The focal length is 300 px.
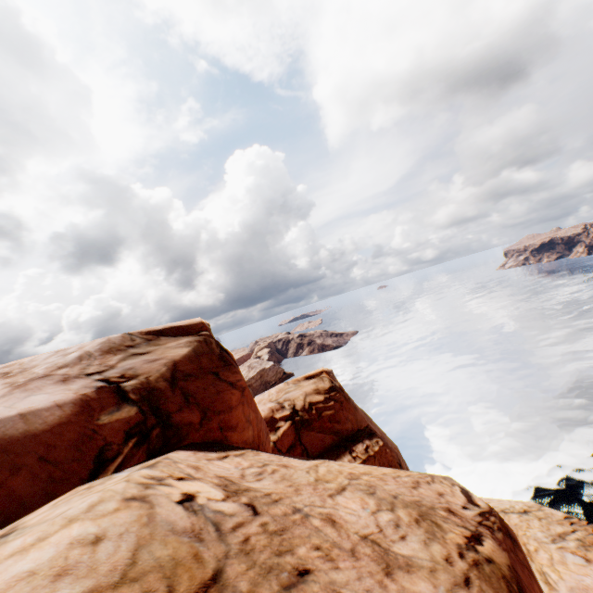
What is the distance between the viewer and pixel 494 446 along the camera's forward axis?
40000 mm

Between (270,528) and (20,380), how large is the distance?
781 cm

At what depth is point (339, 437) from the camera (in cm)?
2403

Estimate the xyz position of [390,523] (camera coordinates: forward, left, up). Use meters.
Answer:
(5.53, -1.75, -4.24)

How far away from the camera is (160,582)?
318 cm

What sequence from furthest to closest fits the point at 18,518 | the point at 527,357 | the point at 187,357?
the point at 527,357 > the point at 187,357 > the point at 18,518

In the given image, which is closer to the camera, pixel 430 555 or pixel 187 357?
pixel 430 555

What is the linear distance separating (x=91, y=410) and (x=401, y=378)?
74319 mm

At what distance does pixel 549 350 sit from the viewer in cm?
6166

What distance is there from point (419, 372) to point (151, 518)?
3050 inches

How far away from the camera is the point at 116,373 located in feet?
28.6

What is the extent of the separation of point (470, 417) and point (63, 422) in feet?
183

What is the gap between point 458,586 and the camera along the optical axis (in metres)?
4.36

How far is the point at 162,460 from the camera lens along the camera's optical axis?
20.1 feet

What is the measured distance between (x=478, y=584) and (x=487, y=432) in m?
48.6

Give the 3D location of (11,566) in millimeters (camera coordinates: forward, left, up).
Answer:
(2957, 2842, -2694)

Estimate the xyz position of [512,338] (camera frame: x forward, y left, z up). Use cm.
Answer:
(7438, -5427, -1058)

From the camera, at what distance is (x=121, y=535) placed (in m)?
3.62

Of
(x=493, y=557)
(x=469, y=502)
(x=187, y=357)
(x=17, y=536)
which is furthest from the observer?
(x=187, y=357)

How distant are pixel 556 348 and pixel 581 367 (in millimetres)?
10677

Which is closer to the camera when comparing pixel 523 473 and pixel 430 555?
pixel 430 555

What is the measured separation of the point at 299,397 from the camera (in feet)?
85.6
